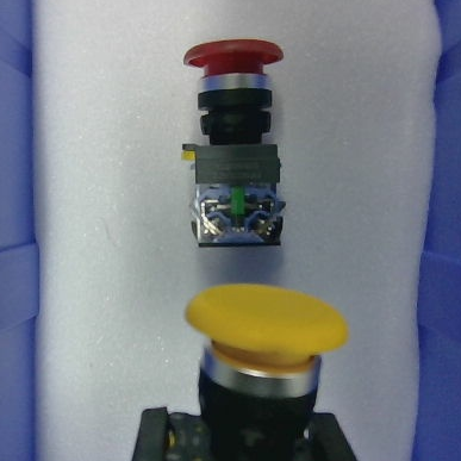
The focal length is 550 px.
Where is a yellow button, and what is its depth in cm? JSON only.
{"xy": [267, 322], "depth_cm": 13.2}
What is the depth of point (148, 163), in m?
0.241
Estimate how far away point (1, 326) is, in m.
0.210
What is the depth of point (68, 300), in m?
0.247
